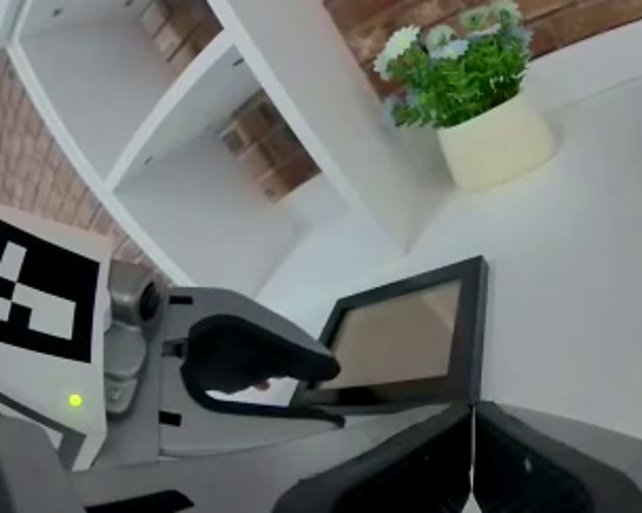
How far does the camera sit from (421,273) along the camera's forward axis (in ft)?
0.825

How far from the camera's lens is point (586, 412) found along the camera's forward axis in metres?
0.098

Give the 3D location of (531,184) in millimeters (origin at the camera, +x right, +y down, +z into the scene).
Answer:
(188, -70, 246)

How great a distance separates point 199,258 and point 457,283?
0.361 metres

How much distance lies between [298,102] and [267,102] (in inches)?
14.37

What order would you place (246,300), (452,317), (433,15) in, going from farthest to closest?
1. (433,15)
2. (246,300)
3. (452,317)

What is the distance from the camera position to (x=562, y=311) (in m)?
0.140

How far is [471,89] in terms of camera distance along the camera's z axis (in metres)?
0.257

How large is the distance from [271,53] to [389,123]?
0.227 metres

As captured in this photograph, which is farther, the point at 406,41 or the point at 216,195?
the point at 216,195

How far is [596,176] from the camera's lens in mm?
188

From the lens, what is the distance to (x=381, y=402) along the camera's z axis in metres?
0.185

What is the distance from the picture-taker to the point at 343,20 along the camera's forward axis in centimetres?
45.5

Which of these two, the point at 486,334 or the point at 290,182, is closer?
the point at 486,334

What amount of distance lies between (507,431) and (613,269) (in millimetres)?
140

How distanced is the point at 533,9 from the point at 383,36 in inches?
9.35

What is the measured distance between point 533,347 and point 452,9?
1.621 ft

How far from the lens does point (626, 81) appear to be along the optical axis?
26.2 cm

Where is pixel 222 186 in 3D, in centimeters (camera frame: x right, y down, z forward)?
(-15.8, -10.7, 53.9)

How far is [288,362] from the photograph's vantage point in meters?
0.208

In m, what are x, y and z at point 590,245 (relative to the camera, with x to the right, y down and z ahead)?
(0.167, -0.007, 0.152)

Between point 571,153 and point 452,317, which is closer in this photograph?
point 452,317

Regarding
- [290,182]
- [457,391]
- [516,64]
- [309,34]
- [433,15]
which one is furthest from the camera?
[290,182]
